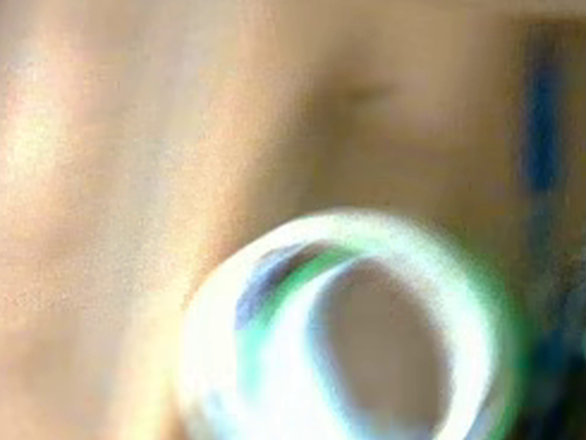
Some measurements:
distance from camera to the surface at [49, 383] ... 375 millimetres
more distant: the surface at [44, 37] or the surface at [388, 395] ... the surface at [44, 37]
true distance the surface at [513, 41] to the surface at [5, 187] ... 236 millimetres
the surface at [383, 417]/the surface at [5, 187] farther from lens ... the surface at [5, 187]
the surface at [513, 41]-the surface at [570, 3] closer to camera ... the surface at [570, 3]
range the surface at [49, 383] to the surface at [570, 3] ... 282 millimetres
